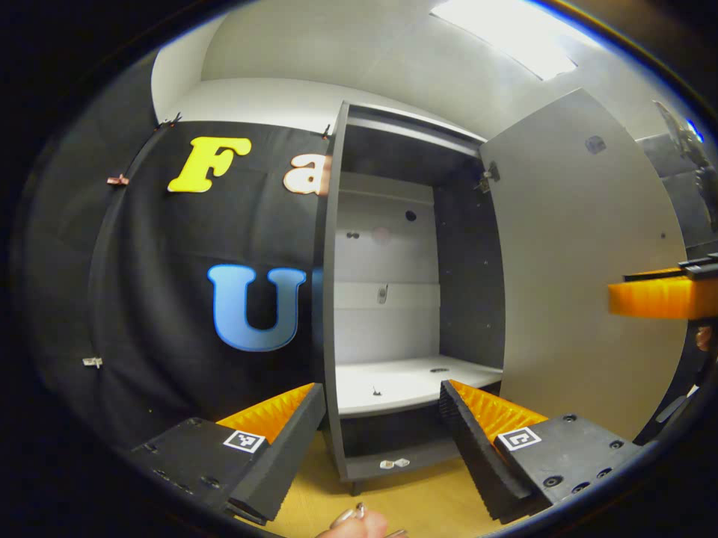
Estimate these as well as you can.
Input: quick check: the point at (287, 218) or the point at (268, 358) closer to cam?
Output: The point at (268, 358), by the look of it.
Input: For this image, determine the depth of the point at (197, 358). Give it in cm. Round it.
Output: It's 59 centimetres away.
Input: What distance separates the point at (259, 293) from the camera, in cm? Round it.
Output: Approximately 71 centimetres.
Input: Compare the point at (289, 246) with the point at (470, 235): which one is closer to the camera?
Output: The point at (470, 235) is closest.
